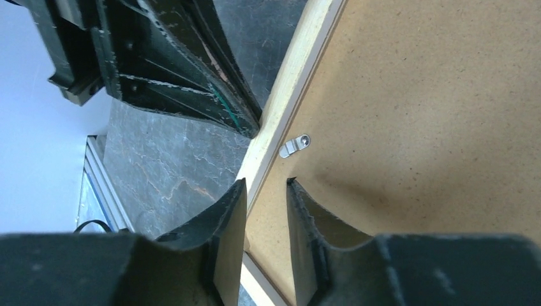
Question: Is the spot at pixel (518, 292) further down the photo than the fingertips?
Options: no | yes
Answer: yes

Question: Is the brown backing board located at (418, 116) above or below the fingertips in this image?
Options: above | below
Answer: above

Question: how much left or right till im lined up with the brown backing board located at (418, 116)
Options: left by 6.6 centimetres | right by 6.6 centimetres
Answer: right by 6.6 centimetres

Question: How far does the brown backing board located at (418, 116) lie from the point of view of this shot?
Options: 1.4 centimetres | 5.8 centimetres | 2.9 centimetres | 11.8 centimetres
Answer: 11.8 centimetres

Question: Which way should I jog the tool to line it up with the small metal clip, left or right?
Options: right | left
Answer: right

